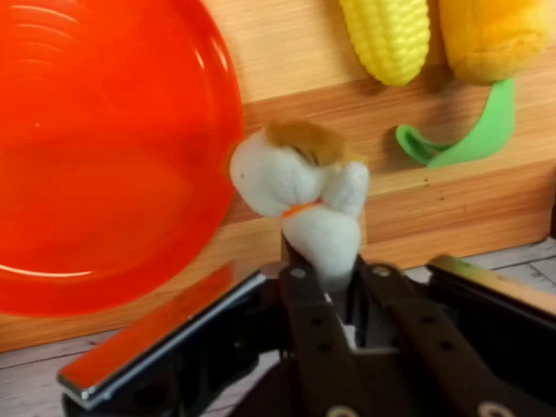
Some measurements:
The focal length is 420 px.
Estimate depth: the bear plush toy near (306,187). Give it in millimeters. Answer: 145 mm
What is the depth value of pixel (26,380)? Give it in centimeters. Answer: 21.6 cm
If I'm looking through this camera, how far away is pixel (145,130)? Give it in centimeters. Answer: 20.0 cm
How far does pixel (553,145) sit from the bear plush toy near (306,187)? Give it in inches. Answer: 6.5 in
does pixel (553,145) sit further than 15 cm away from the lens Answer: yep
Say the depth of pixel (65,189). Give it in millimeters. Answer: 205 mm
